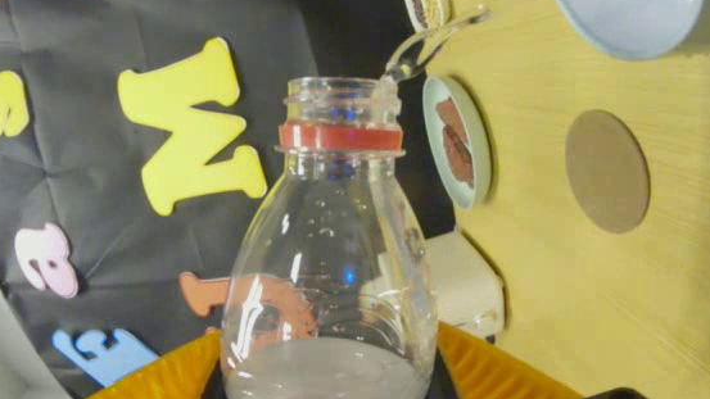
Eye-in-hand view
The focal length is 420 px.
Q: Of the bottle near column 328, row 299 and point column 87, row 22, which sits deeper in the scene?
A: point column 87, row 22
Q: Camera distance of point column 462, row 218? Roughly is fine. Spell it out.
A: seventy centimetres
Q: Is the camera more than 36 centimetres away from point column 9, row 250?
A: yes
